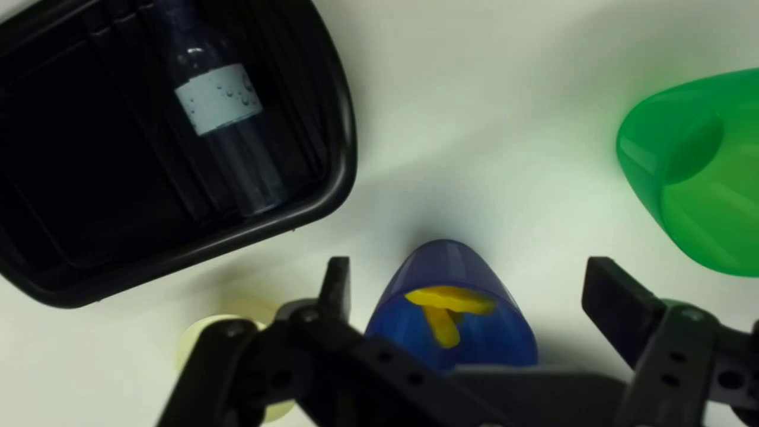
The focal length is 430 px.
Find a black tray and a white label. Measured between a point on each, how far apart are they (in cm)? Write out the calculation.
Black tray: pixel (77, 166), depth: about 27.2 cm
White label: pixel (220, 97), depth: about 21.1 cm
Gap in the image plane: about 11.4 cm
Depth gap = 27.2 - 21.1 = 6.1 cm
Distance = sqrt(gap in the image plane^2 + depth gap^2) = sqrt(11.4^2 + 6.1^2) = 12.9 cm
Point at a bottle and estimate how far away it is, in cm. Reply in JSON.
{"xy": [243, 160], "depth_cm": 23.0}
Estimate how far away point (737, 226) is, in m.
0.188
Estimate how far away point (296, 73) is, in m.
0.237
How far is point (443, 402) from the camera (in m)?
0.075
